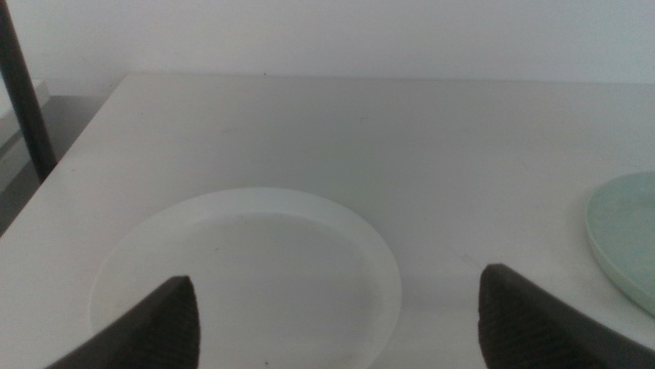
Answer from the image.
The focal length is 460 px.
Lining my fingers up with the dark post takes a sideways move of 253 mm left.
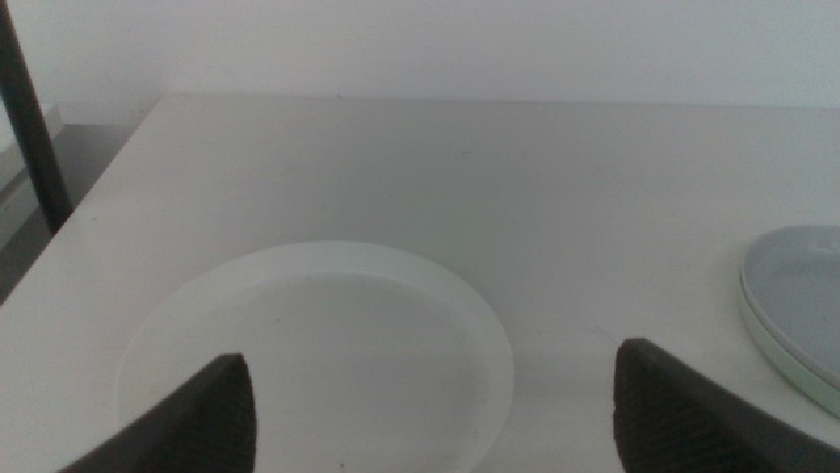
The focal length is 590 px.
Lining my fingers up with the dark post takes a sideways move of 253 mm left.
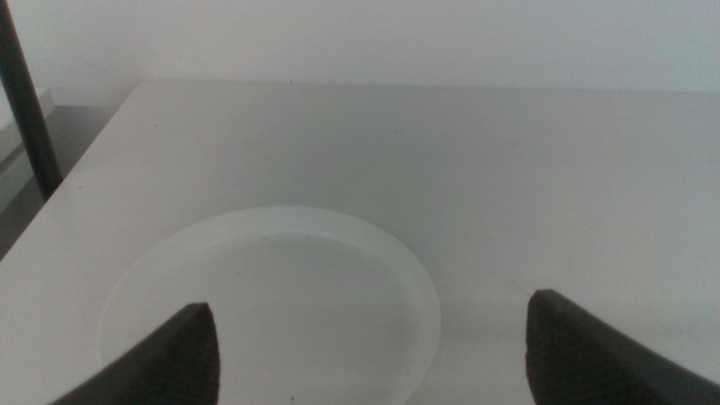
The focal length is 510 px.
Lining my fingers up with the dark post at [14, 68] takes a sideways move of 252 mm left.
